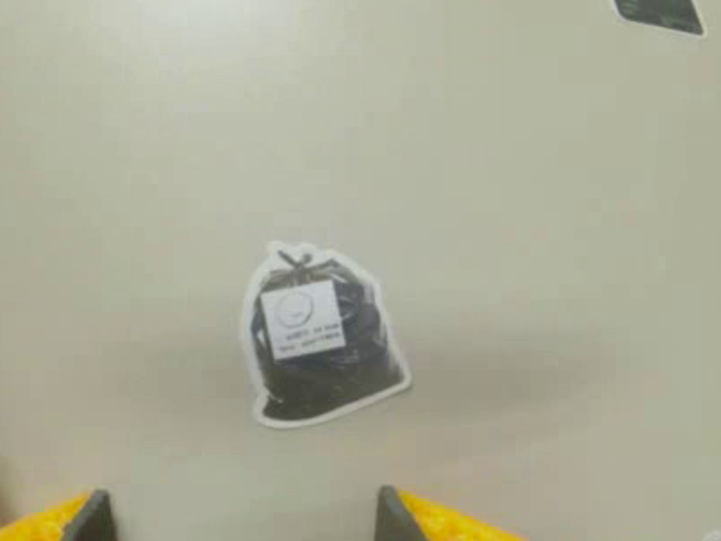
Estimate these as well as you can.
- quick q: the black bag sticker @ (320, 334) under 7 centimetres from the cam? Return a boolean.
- false
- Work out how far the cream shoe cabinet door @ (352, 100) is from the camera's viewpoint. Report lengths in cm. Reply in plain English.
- From the viewpoint of this photo, the cream shoe cabinet door @ (352, 100) is 15.7 centimetres away.
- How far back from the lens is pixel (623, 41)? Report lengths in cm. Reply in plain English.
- Seen from the camera, pixel (623, 41) lies at a depth of 16.4 centimetres.
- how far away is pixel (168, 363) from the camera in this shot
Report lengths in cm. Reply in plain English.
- The scene depth at pixel (168, 363) is 14.7 centimetres.
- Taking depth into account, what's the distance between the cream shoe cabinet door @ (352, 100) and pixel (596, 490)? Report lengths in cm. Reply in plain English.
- Measured in 3D, the distance from the cream shoe cabinet door @ (352, 100) to pixel (596, 490) is 14.5 centimetres.
